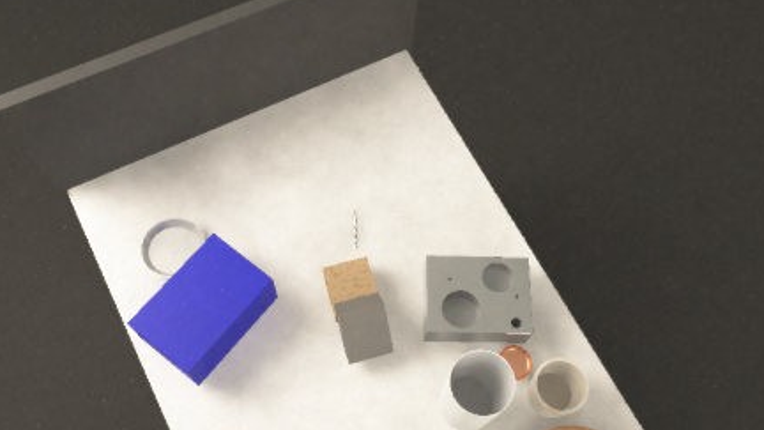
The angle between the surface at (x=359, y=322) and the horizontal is 41°.
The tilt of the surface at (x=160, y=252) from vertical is 89°.
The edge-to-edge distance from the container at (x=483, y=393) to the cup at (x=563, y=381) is 4.4 centimetres.
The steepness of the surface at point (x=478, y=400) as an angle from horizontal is 0°.
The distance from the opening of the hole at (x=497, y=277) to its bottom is 2.3 centimetres.
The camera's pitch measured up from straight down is 23°.
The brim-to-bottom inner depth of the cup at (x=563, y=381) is 6.0 centimetres.
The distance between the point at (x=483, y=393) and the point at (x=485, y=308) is 12.0 centimetres.
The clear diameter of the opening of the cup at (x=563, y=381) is 6.7 centimetres.
